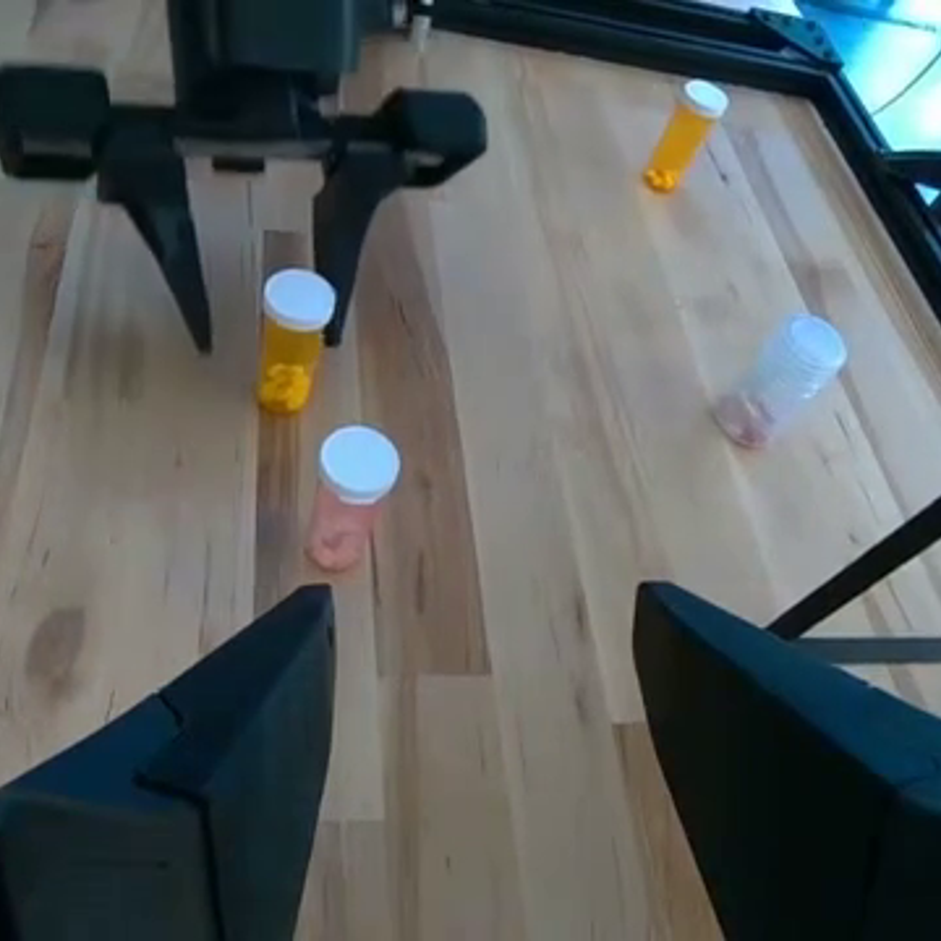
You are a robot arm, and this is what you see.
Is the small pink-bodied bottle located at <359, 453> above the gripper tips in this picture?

Yes.

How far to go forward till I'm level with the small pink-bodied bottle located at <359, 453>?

16.7 cm.

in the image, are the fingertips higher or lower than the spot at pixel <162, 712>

Higher.

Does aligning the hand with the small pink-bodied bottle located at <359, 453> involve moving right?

No.

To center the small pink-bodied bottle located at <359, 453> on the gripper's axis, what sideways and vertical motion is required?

Left: 3.1 cm, down: 3.7 cm.

